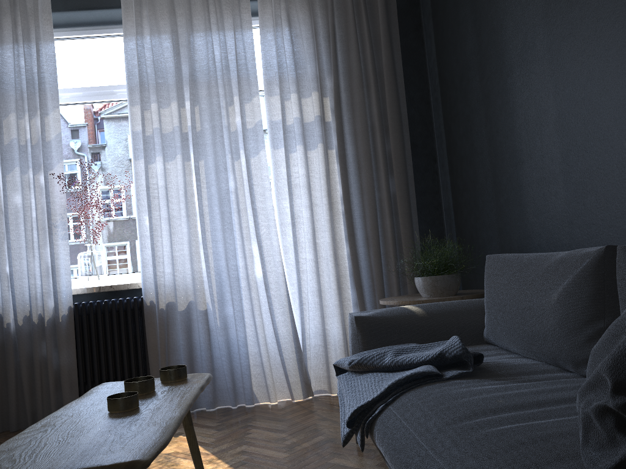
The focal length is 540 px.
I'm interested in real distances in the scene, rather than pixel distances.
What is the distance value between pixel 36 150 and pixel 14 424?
169 cm

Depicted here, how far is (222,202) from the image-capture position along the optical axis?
11.4 feet

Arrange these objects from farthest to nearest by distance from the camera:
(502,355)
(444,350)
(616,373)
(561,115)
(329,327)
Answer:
(329,327)
(561,115)
(502,355)
(444,350)
(616,373)

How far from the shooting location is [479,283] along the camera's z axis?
10.7ft

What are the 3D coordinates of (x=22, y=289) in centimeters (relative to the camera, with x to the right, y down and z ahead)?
(-181, 29, 338)

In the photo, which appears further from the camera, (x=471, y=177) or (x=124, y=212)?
(x=124, y=212)

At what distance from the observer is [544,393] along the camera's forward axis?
4.68ft

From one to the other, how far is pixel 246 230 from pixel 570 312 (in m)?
2.20

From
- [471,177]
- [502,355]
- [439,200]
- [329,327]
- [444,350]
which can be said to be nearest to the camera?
[444,350]

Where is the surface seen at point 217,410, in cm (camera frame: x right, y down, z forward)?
(-59, 104, 336)

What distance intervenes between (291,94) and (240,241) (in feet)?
3.39

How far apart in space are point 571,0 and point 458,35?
1.20 metres

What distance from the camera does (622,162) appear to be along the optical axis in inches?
73.4

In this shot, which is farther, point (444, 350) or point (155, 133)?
point (155, 133)

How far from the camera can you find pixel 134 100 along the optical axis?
11.5ft

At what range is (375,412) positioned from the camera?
1685mm

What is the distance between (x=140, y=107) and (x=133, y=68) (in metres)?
0.28

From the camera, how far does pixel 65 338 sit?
11.1ft

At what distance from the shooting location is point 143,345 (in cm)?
353

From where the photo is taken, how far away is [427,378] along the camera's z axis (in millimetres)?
1709

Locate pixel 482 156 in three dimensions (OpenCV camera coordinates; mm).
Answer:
(952, -491, 3052)

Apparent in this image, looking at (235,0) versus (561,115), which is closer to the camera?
(561,115)

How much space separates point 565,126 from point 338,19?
1.98 meters
